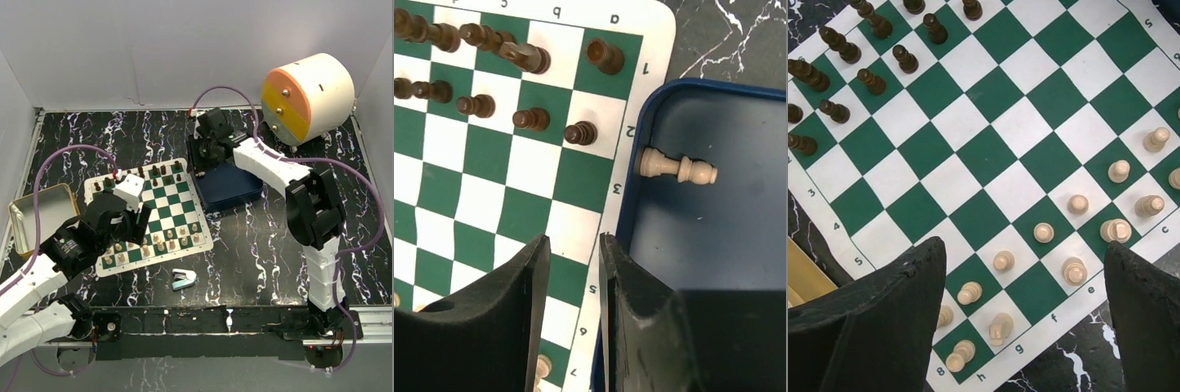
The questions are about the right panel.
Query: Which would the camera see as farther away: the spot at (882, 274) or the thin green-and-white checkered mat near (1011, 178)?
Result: The thin green-and-white checkered mat near (1011, 178).
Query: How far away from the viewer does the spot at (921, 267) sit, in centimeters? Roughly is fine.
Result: 12 centimeters.
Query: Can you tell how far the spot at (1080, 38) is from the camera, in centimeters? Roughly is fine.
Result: 31 centimeters.
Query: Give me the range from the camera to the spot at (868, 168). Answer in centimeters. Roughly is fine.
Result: 33 centimeters.
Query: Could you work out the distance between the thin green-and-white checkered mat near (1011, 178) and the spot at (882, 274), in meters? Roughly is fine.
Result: 0.21 meters.
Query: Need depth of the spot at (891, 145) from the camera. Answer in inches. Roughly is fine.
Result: 13 inches.
